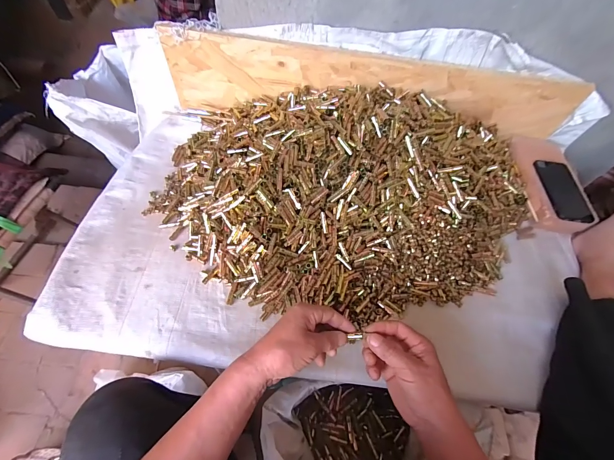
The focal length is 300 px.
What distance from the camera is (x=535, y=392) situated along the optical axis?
461 millimetres

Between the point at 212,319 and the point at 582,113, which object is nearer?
the point at 212,319

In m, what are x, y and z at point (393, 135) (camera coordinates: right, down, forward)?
(0.160, -0.177, 0.551)

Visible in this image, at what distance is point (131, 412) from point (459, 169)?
2.031 feet

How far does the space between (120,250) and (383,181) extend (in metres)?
0.508

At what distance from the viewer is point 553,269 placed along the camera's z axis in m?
0.575

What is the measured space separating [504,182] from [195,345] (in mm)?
662

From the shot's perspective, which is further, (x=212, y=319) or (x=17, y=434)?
(x=17, y=434)

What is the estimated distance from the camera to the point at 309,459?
458 millimetres

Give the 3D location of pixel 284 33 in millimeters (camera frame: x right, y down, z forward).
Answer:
(-46, -395, 595)

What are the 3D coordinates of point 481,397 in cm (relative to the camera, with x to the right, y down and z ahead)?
(27.4, 26.4, 46.7)

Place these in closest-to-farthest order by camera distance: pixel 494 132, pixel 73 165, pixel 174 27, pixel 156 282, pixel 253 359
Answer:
pixel 253 359 < pixel 156 282 < pixel 174 27 < pixel 494 132 < pixel 73 165

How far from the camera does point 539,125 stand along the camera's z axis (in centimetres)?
68.7

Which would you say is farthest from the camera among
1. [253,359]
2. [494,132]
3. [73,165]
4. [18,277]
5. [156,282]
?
[73,165]

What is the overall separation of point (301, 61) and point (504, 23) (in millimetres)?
383

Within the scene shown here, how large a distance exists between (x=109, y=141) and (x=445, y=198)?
87.8cm

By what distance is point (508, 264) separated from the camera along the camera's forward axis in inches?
22.95

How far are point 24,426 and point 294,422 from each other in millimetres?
772

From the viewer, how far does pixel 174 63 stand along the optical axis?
0.662 metres

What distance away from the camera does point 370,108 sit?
568 millimetres

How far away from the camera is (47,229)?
1.039m

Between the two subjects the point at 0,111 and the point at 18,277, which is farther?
the point at 0,111

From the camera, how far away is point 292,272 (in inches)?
20.67
